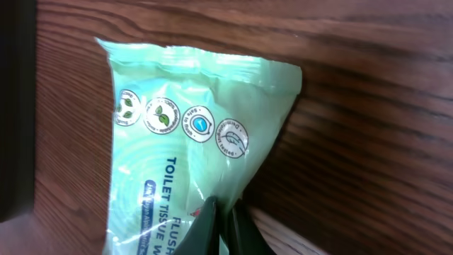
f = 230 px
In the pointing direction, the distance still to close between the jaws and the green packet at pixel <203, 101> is 2.6cm.
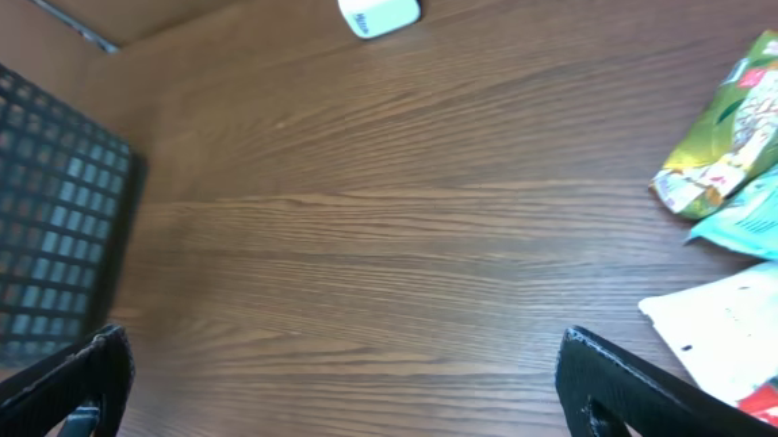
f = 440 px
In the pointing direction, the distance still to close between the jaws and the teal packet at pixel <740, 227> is 18.0cm.
